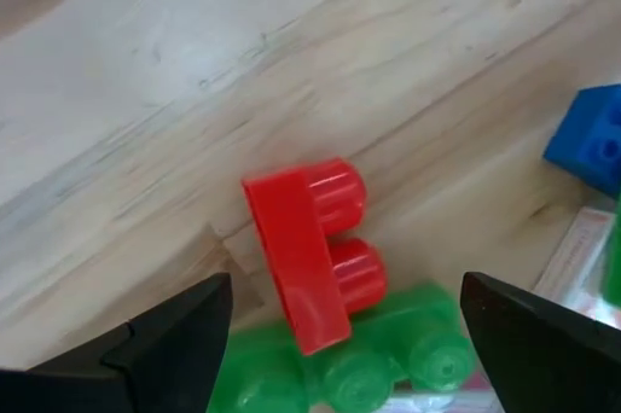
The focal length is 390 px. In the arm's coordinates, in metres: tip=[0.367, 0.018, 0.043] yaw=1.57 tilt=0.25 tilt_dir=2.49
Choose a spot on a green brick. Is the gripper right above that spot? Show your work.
Green brick: pixel (340, 370)
Where the gripper would land: (338, 268)
Gap right in the picture ~ 0.001 m
Gap up in the picture ~ -0.037 m
Picture right, in the arm's axes = (cos(yaw), sin(yaw)) = (cos(1.57), sin(1.57)) = (0.001, 1.000)
Picture up, in the arm's axes = (-sin(yaw), cos(yaw)) = (-1.000, 0.001)
Move = gap right * picture right + gap up * picture up = 0.001 * (0.001, 1.000) + (-0.037) * (-1.000, 0.001) = (0.037, 0.001) m
New position = tip + move = (0.367, 0.018) + (0.037, 0.001) = (0.404, 0.019) m
Distance to move = sqrt(0.037**2 + 0.001**2) = 0.037 m
Lined up (within 0.02 m)? 0.037 >= 0.02, so no
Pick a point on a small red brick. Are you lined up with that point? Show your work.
Small red brick: pixel (314, 251)
Where the gripper would land: (338, 268)
Gap right in the picture ~ -0.008 m
Gap up in the picture ~ 0.007 m
Picture right, in the arm's axes = (cos(yaw), sin(yaw)) = (cos(1.57), sin(1.57)) = (0.001, 1.000)
Picture up, in the arm's axes = (-sin(yaw), cos(yaw)) = (-1.000, 0.001)
Move = gap right * picture right + gap up * picture up = -0.008 * (0.001, 1.000) + 0.007 * (-1.000, 0.001) = (-0.007, -0.008) m
New position = tip + move = (0.367, 0.018) + (-0.007, -0.008) = (0.360, 0.010) m
Distance to move = sqrt((-0.007)**2 + (-0.008)**2) = 0.011 m
Lined up (within 0.02 m)? 0.011 < 0.02, so yes
